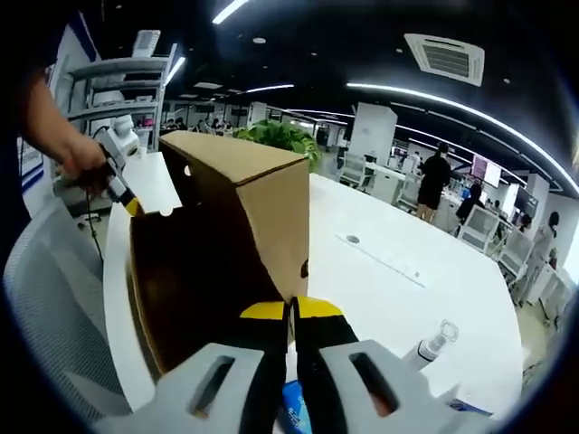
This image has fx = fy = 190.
1. how far away is the spot at (294, 119) from the camera in this shot
Reply in plain English.
The depth is 5.60 m.
2. how far away is the spot at (206, 95) from the camera in this shot
Reply in plain English.
The depth is 5.37 m.
3. how far away is the spot at (435, 117) from the camera in this shot
Reply in plain English.
The depth is 3.67 m.
4. how far away is the spot at (163, 76) from the camera in this shot
Reply in plain English.
The depth is 1.52 m.
